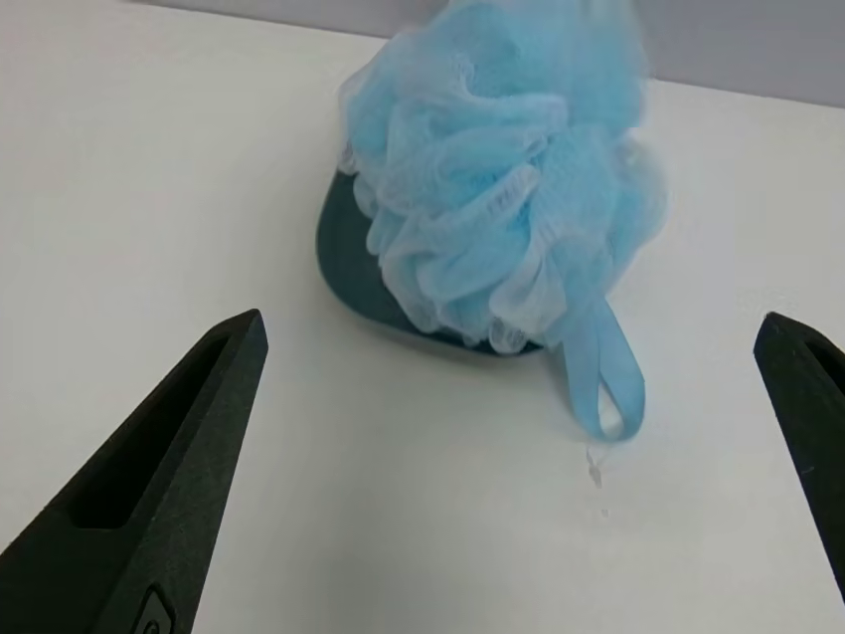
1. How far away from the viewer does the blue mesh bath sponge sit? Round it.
21 cm
